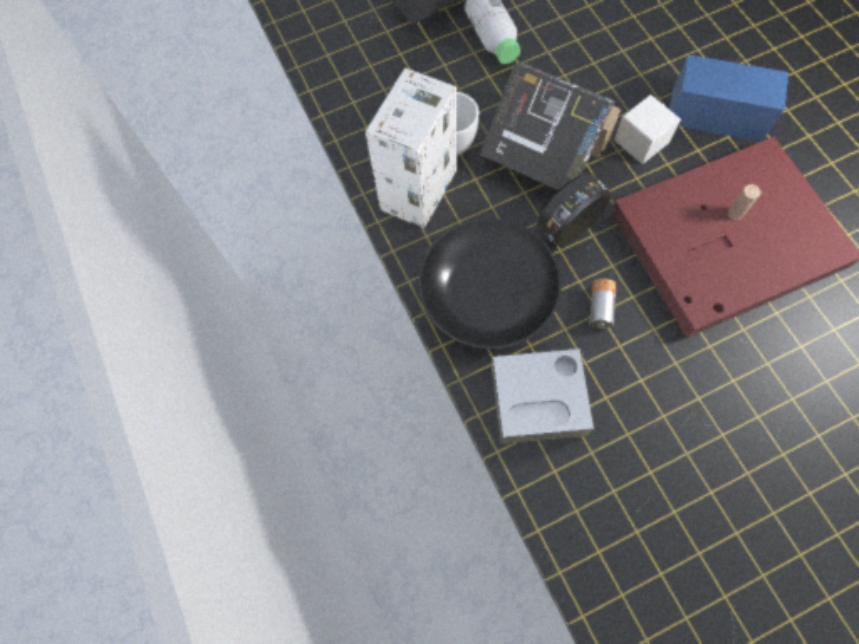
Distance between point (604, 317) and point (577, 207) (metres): 0.12
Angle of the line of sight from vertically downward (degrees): 21
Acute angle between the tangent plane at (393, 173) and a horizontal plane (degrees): 90
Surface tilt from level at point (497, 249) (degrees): 36
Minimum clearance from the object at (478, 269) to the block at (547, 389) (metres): 0.01
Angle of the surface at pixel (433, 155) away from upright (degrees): 0
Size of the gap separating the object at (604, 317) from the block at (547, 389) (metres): 0.04
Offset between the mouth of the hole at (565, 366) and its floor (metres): 0.02
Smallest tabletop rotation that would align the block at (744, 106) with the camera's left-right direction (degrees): 15
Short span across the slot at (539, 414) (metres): 0.03
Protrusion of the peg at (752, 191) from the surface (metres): 0.05
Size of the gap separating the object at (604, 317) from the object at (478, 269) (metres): 0.04
